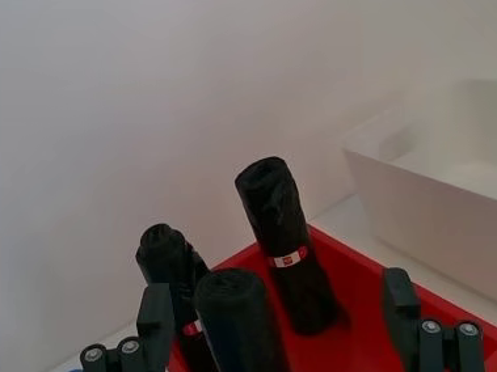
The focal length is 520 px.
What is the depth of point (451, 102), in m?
0.60
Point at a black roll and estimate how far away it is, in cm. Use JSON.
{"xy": [241, 335], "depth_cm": 27.3}
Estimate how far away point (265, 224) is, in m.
0.40
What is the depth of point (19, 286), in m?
0.47
